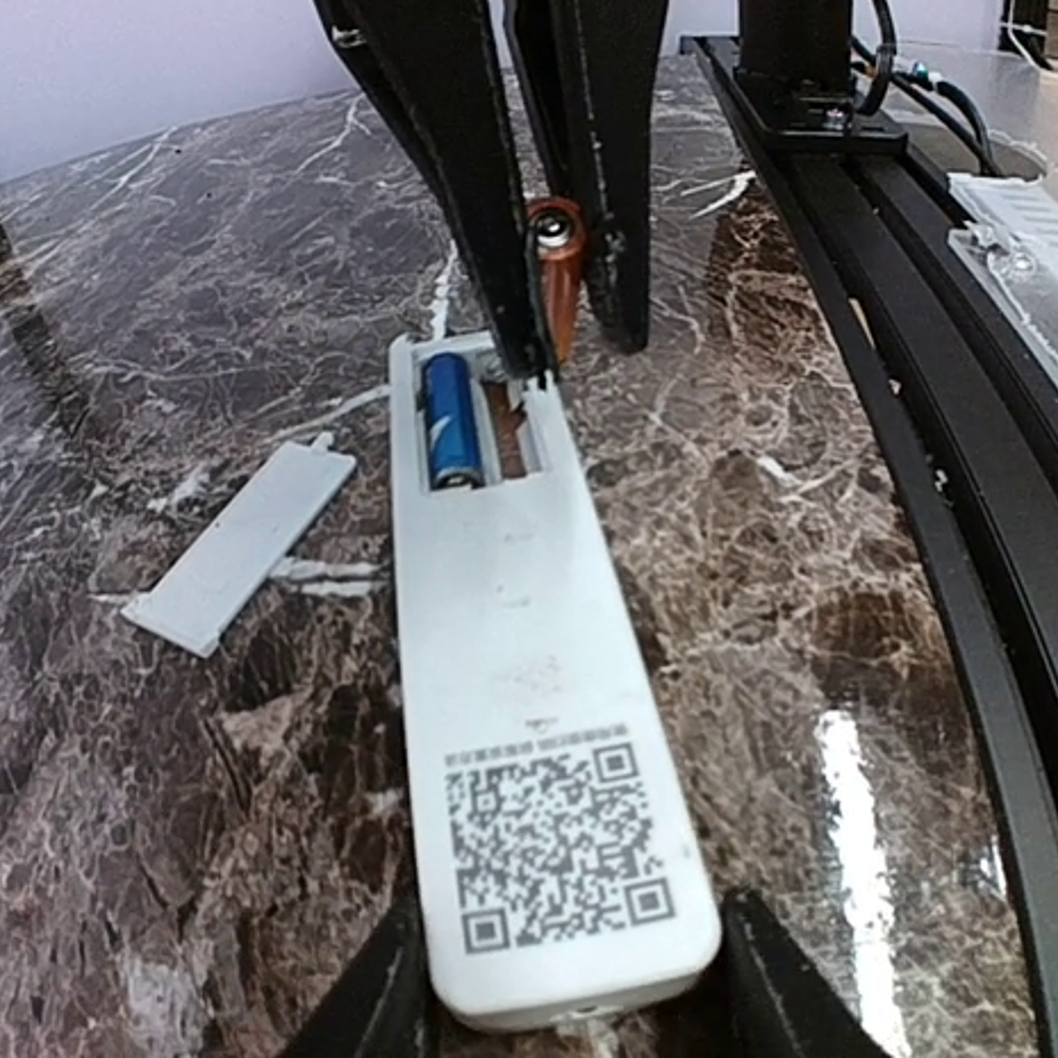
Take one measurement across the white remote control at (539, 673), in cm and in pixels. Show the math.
Real span ≈ 3.4 cm
Opposite edges: (403, 694), (639, 658)
Span in the image = √((639 - 403)² + (694 - 658)²) = 239 px
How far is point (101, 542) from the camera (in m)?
0.172
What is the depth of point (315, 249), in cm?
28.3
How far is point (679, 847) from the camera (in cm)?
8.8
